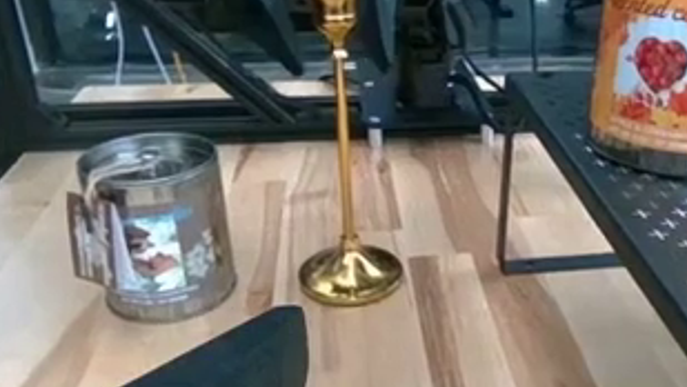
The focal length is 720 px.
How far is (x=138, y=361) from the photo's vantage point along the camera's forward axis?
42.4 centimetres

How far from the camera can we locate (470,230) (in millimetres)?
532

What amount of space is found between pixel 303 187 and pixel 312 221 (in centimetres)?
6.0

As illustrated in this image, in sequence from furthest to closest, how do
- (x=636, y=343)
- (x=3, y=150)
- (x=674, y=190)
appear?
(x=3, y=150), (x=636, y=343), (x=674, y=190)

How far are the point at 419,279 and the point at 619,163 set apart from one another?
0.673 feet

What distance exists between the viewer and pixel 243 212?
57.8 cm

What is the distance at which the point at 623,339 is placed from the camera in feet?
1.325

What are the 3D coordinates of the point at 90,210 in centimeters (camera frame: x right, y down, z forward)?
(-13.2, 0.9, 42.1)

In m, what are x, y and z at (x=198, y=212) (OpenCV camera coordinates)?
(-0.080, 0.011, 0.439)

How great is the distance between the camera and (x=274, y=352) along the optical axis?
0.096 metres

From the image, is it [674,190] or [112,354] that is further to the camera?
[112,354]

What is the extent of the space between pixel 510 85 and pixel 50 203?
383 millimetres

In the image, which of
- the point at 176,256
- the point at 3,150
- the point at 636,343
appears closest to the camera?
the point at 636,343

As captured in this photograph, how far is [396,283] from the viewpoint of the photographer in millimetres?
472

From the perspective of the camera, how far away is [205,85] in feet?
2.617

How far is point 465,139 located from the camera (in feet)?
2.284

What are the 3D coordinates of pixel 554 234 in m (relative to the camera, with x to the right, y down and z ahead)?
(0.157, 0.030, 0.520)

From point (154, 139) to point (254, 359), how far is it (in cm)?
39.6

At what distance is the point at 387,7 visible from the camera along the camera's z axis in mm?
446

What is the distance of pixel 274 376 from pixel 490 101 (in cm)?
64.4

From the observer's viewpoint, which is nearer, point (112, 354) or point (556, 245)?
point (112, 354)

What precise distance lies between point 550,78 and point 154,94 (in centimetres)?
47.7

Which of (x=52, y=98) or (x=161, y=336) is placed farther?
(x=52, y=98)
